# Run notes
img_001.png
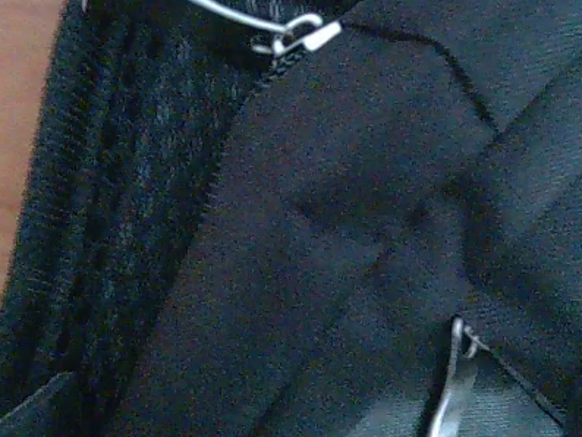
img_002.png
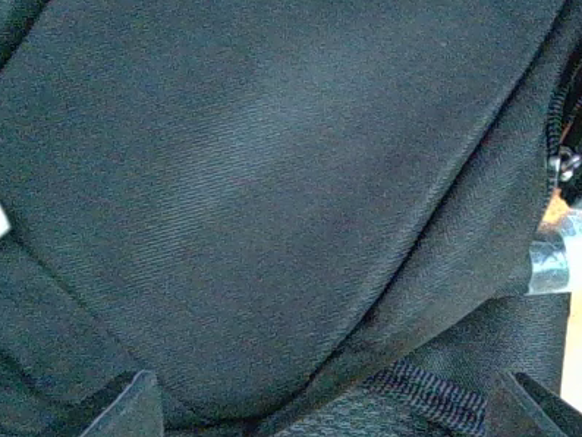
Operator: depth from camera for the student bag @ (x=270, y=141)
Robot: Approximately 13.1 centimeters.
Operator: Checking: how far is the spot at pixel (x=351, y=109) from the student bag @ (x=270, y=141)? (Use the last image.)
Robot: My estimate is 2.0 centimeters.
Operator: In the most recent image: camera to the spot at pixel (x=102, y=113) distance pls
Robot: 13.5 centimeters from the camera.
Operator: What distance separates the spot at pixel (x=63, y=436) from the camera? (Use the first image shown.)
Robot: 8.6 centimeters, roughly.
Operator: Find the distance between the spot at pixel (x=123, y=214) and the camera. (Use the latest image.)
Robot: The depth is 13.2 centimeters.
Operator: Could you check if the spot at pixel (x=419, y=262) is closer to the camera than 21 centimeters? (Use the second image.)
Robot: yes
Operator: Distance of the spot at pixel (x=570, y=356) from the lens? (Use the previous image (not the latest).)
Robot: Its depth is about 9.2 centimeters.
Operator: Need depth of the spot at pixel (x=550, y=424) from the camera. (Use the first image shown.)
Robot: The camera is 9.9 centimeters from the spot at pixel (x=550, y=424).
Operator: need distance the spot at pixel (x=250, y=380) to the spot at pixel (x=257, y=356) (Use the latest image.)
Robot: I'd say 0.6 centimeters.
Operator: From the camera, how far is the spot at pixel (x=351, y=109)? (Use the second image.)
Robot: Looks like 13.2 centimeters.
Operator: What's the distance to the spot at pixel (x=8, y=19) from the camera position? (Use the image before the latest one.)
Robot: About 9.1 centimeters from the camera.
